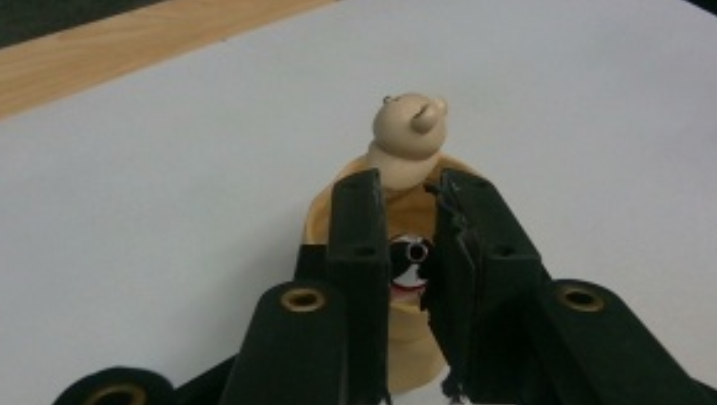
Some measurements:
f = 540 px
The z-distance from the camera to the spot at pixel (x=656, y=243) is 30.6 centimeters.
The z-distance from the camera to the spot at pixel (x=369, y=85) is 36.8 centimeters.
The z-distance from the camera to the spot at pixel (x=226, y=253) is 26.8 centimeters.
